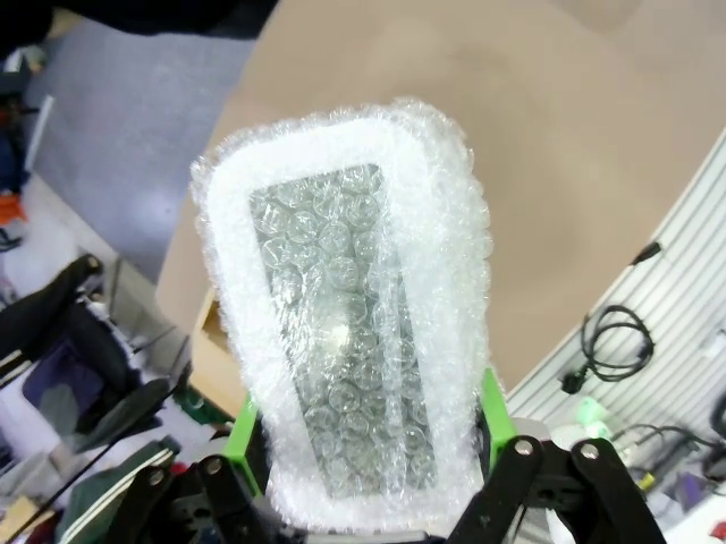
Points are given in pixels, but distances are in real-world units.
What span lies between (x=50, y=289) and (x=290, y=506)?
2.355 metres

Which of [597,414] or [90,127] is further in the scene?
[90,127]

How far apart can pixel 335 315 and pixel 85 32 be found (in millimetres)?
2446

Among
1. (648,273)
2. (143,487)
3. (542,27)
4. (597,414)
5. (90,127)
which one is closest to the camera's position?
(143,487)

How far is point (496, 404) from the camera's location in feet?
0.405

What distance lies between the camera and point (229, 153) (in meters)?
0.113

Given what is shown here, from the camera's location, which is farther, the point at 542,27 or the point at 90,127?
the point at 90,127

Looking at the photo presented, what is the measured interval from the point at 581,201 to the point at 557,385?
1.300 feet

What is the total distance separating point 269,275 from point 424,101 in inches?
17.28

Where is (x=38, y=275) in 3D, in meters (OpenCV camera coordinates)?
(-2.366, -0.018, 2.300)

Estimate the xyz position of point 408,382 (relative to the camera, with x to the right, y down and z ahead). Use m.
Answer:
(0.013, 0.031, 0.121)

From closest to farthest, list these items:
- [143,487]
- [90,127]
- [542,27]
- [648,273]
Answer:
1. [143,487]
2. [542,27]
3. [648,273]
4. [90,127]

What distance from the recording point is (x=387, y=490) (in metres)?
0.130

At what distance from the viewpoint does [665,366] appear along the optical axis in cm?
63.8

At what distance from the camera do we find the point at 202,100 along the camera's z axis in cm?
150.7

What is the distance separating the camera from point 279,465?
0.130 m

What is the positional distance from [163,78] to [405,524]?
6.307 feet

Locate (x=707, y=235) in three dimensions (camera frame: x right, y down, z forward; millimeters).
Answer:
(592, -75, 540)

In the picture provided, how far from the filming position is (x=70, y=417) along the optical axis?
1582 mm

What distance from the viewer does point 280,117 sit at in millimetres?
537

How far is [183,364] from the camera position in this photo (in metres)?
2.044

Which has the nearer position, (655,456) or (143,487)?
(143,487)

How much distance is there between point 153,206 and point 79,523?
4.631ft
